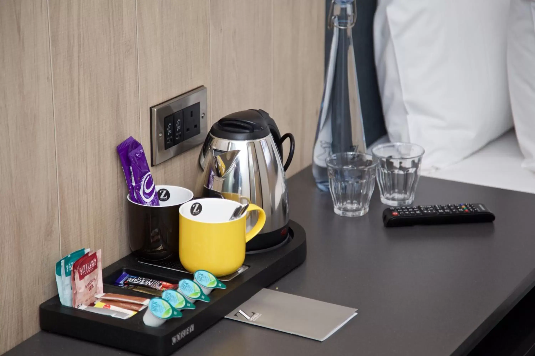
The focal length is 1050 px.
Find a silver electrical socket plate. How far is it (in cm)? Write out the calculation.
Pixel: (169, 110)
Opposite edges: (151, 165), (203, 86)
Size in the image = sqrt((203 - 151)^2 + (165 - 86)^2) = 95 px
True size: about 13.7 cm
Distance from the camera = focal length * true size / size in the image = 1050 * 13.7 / 95 = 151.4 cm
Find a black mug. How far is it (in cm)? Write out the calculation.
Pixel: (157, 224)
Opposite edges: (141, 258), (174, 185)
Size in the image = sqrt((174 - 141)^2 + (258 - 185)^2) = 80 px
True size: about 10.8 cm
Distance from the camera = focal length * true size / size in the image = 1050 * 10.8 / 80 = 141.8 cm
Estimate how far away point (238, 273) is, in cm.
141.4
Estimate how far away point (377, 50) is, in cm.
198.3
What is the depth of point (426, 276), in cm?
148.6
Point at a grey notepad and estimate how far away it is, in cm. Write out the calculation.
Pixel: (292, 314)
Opposite edges: (236, 308), (349, 319)
Size in the image = sqrt((349 - 236)^2 + (319 - 308)^2) = 114 px
True size: about 15.0 cm
Distance from the camera = focal length * true size / size in the image = 1050 * 15.0 / 114 = 138.2 cm
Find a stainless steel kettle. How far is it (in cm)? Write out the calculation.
Pixel: (249, 170)
Opposite edges: (230, 114), (273, 246)
Size in the image = sqrt((273 - 230)^2 + (246 - 114)^2) = 139 px
True size: about 19.5 cm
Distance from the camera = focal length * true size / size in the image = 1050 * 19.5 / 139 = 147.3 cm
